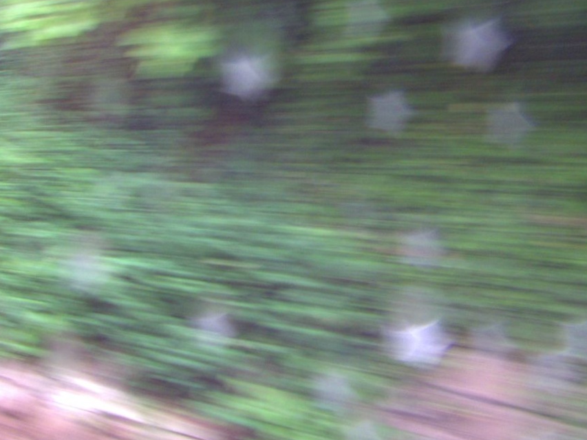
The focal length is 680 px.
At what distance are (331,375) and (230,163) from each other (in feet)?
5.17

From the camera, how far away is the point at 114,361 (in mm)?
3926

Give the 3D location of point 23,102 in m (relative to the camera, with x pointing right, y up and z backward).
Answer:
(-2.33, 0.97, -5.80)

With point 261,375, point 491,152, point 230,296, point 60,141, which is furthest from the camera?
point 60,141

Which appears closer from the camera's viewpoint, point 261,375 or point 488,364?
point 488,364

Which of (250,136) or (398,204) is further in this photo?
(250,136)

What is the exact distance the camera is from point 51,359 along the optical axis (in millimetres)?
4309

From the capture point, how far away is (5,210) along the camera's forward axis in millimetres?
4238

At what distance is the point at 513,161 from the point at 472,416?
1335mm

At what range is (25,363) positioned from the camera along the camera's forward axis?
439 cm

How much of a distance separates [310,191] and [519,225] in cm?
131

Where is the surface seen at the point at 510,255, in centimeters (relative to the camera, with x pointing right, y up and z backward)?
(111, -18, -360)

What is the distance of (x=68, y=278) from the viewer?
156 inches

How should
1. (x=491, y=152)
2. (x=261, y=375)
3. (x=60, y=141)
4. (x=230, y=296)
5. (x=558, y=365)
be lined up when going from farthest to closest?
(x=60, y=141) → (x=230, y=296) → (x=261, y=375) → (x=491, y=152) → (x=558, y=365)

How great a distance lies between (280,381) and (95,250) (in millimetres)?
1478

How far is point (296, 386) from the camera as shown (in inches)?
144

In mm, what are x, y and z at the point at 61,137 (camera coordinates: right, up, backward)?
(-1621, 558, -4698)

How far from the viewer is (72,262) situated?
3741mm

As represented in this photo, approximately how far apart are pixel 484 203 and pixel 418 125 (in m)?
0.63

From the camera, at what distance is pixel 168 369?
12.6 ft

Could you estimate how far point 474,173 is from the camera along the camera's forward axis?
3.81m

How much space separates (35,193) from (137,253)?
888 millimetres

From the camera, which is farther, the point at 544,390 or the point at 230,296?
the point at 230,296
